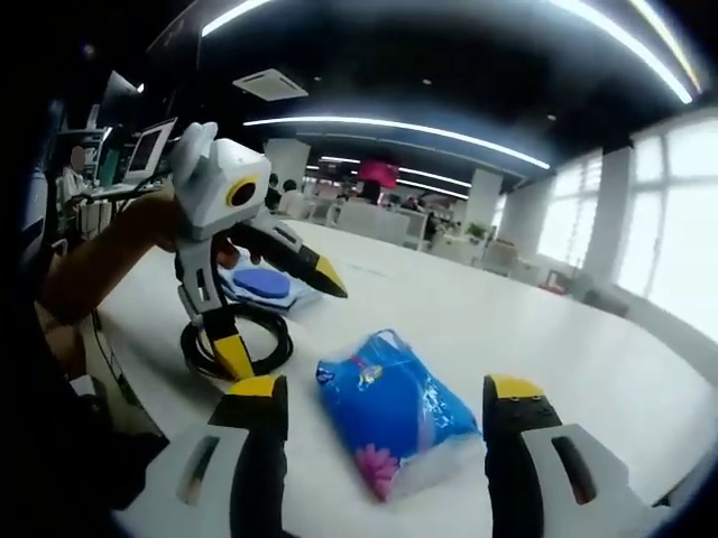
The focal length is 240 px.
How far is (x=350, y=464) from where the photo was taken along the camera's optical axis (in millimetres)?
128

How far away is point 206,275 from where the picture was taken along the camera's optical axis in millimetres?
142

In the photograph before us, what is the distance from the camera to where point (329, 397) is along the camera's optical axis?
0.164 metres

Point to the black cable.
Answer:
(287, 337)

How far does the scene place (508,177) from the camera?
5191 millimetres

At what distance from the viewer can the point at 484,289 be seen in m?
0.715

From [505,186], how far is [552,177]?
171.5 cm

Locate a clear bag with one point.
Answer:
(264, 286)

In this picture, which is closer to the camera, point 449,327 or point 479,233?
point 449,327

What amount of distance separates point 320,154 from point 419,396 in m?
5.831

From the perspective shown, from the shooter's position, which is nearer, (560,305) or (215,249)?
(215,249)

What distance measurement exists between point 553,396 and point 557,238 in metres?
4.195

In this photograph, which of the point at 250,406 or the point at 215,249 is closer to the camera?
the point at 250,406

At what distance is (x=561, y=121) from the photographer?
2.038 m

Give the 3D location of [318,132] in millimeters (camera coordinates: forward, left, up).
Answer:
(4586, 1458, 3170)

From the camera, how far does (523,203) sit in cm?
527.0

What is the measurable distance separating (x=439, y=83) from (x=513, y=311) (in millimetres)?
3031

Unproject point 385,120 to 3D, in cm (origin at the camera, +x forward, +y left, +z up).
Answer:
(360.4, -4.8, 269.8)

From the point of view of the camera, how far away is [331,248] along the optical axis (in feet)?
2.503
